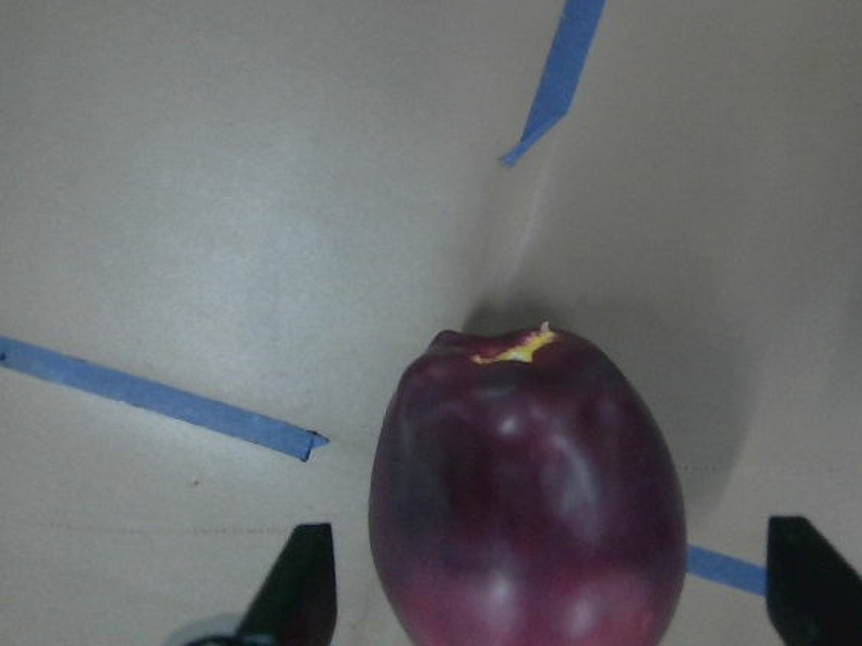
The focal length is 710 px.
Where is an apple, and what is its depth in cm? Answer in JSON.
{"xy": [530, 501], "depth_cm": 15.4}
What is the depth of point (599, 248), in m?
0.200
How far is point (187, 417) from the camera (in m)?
0.219
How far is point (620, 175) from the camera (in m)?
0.195
